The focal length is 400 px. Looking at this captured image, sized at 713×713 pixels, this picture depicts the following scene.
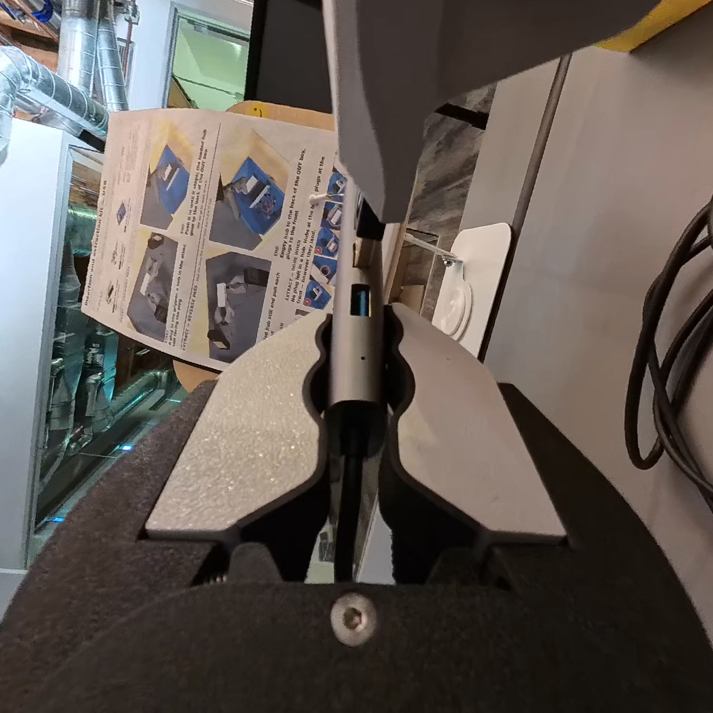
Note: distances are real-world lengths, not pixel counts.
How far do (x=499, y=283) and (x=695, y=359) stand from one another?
0.240 meters

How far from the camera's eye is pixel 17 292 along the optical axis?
244.8 centimetres

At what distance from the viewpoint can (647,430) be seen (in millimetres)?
237

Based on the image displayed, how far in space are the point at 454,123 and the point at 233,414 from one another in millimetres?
3489

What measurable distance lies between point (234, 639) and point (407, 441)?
4.3cm

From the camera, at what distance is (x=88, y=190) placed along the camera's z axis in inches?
136.90

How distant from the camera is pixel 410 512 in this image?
0.071 meters

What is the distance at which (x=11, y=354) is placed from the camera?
2.522 metres

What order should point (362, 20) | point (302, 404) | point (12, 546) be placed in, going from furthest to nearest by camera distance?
point (12, 546), point (302, 404), point (362, 20)

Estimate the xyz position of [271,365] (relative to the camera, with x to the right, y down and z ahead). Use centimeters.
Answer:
(-2.1, 0.2, 9.9)

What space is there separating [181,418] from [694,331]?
262 mm

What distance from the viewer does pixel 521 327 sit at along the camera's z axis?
0.383 meters

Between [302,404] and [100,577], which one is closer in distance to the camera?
[100,577]

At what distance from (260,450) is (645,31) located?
15.49 inches

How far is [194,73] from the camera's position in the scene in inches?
175.60

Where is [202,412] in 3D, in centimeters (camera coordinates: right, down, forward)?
(-3.3, 1.2, 8.5)

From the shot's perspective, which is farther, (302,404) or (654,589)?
(302,404)

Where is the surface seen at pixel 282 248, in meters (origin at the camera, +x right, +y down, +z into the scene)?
(-0.081, -0.119, 0.434)

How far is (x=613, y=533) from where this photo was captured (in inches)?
2.54

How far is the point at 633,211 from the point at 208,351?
42.8cm

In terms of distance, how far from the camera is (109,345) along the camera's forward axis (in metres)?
4.169

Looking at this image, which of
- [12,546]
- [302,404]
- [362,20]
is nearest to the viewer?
[362,20]
